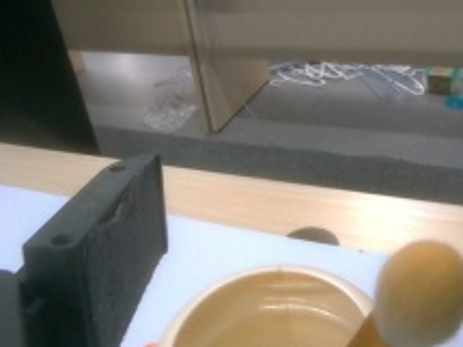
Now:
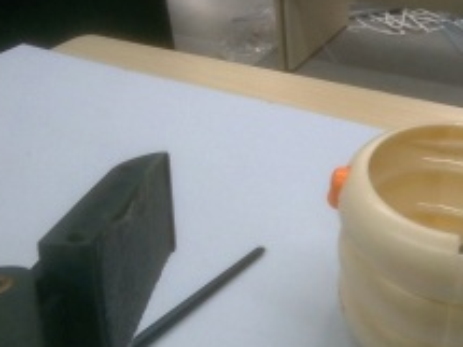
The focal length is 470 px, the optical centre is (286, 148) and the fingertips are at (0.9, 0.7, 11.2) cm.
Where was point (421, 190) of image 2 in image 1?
[272, 331]
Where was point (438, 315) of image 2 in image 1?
out of view
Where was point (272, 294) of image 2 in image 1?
out of view
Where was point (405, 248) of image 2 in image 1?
out of view
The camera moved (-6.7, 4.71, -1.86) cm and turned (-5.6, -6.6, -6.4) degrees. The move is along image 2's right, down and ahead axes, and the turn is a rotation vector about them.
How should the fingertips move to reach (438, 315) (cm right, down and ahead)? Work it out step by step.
In image 1: out of view, so can't triangulate
Estimated depth ≈ 19.6 cm
Right of the camera = (x − centre x) × depth / focal length = (438 − 286) × 19.6 / 470 = 6.3 cm
Down from the camera = (y − centre y) × depth / focal length = (315 − 148) × 19.6 / 470 = 7.0 cm
From the fingertips = (right, down, depth) − fingertips = (6.3, 7.0, 19.6) − (0.9, 0.7, 11.2) = (5.4, 6.3, 8.4) cm
Between the fingers? no
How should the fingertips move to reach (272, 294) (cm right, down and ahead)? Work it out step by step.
In image 1: out of view, so can't triangulate
Estimated depth ≈ 28.2 cm
Right of the camera = (x − centre x) × depth / focal length = (272 − 286) × 28.2 / 470 = -0.8 cm
Down from the camera = (y − centre y) × depth / focal length = (294 − 148) × 28.2 / 470 = 8.8 cm
From the fingertips = (right, down, depth) − fingertips = (-0.8, 8.8, 28.2) − (0.9, 0.7, 11.2) = (-1.7, 8.1, 17.0) cm
Between the fingers? no
